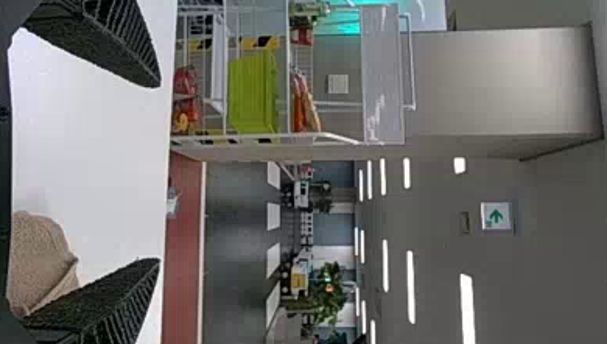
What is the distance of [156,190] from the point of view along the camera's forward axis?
49.4cm

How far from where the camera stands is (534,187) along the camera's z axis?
2649 mm

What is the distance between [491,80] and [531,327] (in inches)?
80.09

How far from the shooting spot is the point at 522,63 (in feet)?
6.86

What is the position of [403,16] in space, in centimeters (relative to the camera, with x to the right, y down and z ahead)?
(58.9, -91.6, 198.9)

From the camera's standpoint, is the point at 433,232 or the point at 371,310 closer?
the point at 433,232

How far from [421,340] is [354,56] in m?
5.19

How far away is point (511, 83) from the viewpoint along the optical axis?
2075 millimetres

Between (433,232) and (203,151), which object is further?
(433,232)

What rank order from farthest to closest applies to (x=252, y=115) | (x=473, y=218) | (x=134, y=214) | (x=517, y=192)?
(x=473, y=218) → (x=517, y=192) → (x=252, y=115) → (x=134, y=214)

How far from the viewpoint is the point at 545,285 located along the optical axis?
8.343ft

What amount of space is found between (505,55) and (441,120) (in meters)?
0.58

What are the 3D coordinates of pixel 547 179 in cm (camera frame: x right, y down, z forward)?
(178.6, 5.7, 249.8)

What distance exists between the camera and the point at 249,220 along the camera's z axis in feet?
16.32

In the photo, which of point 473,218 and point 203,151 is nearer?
point 203,151

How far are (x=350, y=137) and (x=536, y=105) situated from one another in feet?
3.69

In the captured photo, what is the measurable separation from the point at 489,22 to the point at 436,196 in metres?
2.38

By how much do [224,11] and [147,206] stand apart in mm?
1408

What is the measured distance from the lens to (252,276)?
5061 millimetres

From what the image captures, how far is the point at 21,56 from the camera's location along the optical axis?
27.0 centimetres

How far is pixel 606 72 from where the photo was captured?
198.0cm

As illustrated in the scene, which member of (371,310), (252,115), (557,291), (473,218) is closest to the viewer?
(252,115)

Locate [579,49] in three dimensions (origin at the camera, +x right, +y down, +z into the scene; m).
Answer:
(1.681, -0.750, 2.081)
